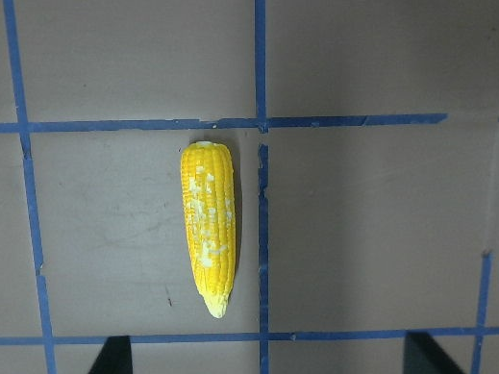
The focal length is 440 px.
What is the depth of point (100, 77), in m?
0.42
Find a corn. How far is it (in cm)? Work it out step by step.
Position in the image: (206, 168)
Endpoints: (185, 231), (234, 228)
Apparent size = sqrt((234 - 185)**2 + (231 - 228)**2) = 49 px
Real size ~ 4.7 cm
Depth = focal length * real size / apparent size = 440 * 4.7 / 49 = 42.2 cm
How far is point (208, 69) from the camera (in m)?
0.42
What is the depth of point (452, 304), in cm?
48.7
